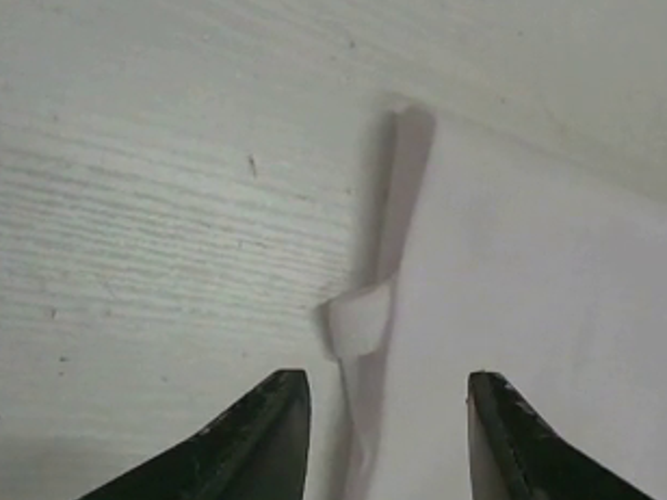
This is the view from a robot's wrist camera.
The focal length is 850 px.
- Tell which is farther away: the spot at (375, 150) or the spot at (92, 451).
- Comparing how far the spot at (375, 150) and the spot at (92, 451) are from the camera, the farther is the spot at (375, 150).
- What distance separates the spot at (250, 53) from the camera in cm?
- Along the camera's viewing axis, the spot at (250, 53) is 23.0 cm out.
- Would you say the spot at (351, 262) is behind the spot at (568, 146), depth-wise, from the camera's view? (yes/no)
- no
